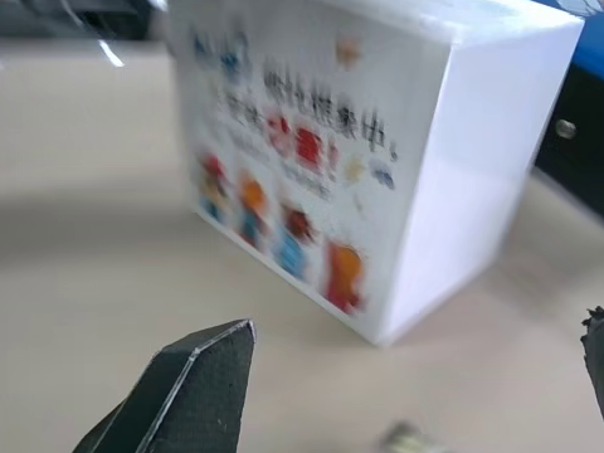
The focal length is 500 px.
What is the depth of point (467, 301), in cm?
28.9
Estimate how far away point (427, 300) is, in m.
0.26
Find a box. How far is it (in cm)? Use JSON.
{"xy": [355, 156], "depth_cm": 20.6}
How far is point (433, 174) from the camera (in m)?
0.20
